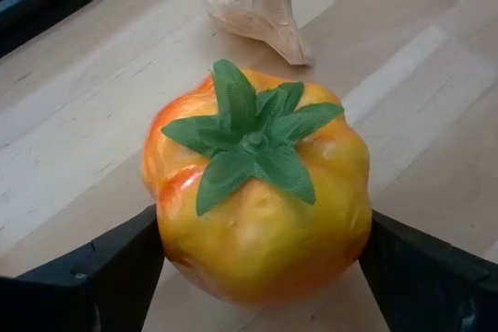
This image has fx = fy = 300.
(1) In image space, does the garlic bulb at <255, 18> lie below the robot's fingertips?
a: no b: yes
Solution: a
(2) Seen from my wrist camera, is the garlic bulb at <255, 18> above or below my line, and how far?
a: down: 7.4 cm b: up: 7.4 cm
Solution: b
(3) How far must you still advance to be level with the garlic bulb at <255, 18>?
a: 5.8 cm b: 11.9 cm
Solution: a
